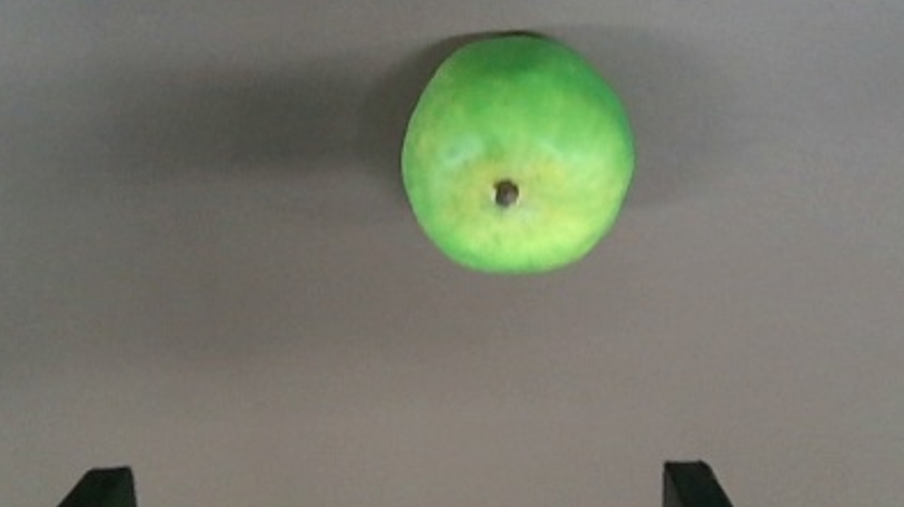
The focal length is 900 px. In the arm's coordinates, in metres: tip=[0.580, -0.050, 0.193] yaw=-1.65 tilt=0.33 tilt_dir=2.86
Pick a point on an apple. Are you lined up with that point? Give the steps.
Apple: at (517, 155)
Where the gripper would land: (449, 162)
Offset right in the image: about 0.022 m
Offset up in the image: about 0.004 m
Image right, in the arm's axes = (cos(yaw), sin(yaw)) = (cos(-1.65), sin(-1.65)) = (-0.079, -0.997)
Image up, in the arm's axes = (-sin(yaw), cos(yaw)) = (0.997, -0.079)
Move = offset right * image right + offset up * image up = 0.022 * (-0.079, -0.997) + 0.004 * (0.997, -0.079) = (0.002, -0.022) m
New position = tip + move = (0.580, -0.050) + (0.002, -0.022) = (0.582, -0.072) m
Length of the move = sqrt(0.002^2 + (-0.022)^2) = 0.022 m
Lined up (within 0.02 m)? 0.022 >= 0.02, so no
